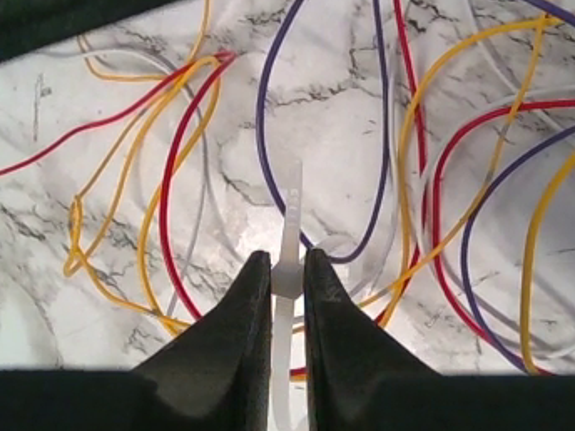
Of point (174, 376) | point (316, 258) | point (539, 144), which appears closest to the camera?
point (174, 376)

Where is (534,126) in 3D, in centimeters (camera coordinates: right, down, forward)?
(7.2, -2.6, 18.9)

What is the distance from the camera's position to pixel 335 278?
12.5 cm

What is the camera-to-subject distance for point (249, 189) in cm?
23.6

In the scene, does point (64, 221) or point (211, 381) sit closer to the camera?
point (211, 381)

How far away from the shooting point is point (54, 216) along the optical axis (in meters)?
0.28

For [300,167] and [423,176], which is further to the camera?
[300,167]

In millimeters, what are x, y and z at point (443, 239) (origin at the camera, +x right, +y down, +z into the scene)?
(47, 7, 198)

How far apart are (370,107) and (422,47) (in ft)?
0.08

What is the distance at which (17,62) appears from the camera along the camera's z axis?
0.28 m

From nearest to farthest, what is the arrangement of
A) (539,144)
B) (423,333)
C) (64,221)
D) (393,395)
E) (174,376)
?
(393,395), (174,376), (539,144), (423,333), (64,221)

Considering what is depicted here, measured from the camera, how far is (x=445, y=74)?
19.9 centimetres

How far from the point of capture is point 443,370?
0.21 meters

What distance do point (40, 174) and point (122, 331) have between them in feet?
0.25

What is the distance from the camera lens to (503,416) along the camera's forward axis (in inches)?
1.27

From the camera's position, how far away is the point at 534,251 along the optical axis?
193 millimetres

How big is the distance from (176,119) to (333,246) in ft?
0.26

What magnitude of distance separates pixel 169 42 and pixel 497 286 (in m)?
0.15

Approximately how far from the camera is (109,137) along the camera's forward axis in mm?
264

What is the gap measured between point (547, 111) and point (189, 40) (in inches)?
5.08

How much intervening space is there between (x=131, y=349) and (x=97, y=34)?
128mm

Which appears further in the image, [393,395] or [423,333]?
[423,333]

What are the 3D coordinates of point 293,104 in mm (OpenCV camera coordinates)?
(2, -38, 224)
